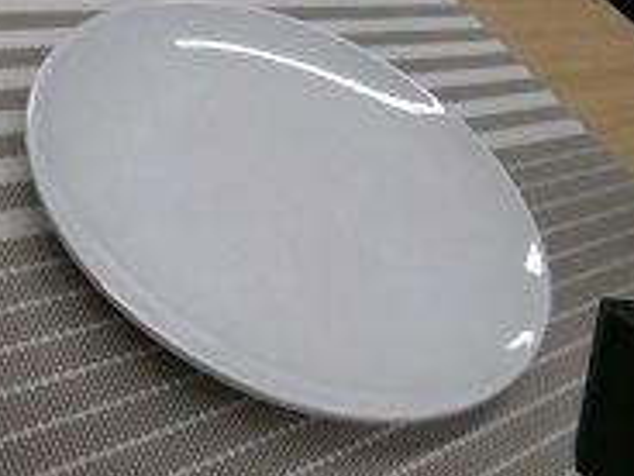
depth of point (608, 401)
96 mm.
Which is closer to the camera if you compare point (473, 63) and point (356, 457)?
Point (356, 457).
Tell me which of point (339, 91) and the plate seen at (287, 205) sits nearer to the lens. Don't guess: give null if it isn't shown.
The plate seen at (287, 205).
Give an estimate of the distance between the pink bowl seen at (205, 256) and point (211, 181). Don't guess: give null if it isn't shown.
null
